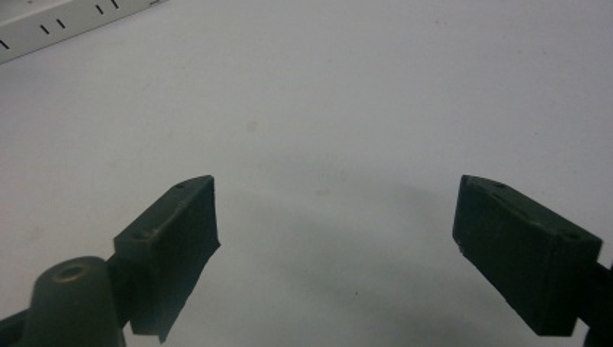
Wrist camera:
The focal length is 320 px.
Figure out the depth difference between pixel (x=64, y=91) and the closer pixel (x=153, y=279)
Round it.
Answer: 7 in
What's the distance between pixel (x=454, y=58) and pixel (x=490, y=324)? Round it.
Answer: 6 in
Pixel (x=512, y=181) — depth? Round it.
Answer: 6 in
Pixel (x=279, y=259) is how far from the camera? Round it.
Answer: 5 in
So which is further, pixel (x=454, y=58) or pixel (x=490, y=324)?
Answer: Pixel (x=454, y=58)
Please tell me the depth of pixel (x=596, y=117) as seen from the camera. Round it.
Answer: 6 in
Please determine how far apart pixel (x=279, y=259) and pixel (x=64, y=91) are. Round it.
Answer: 8 in
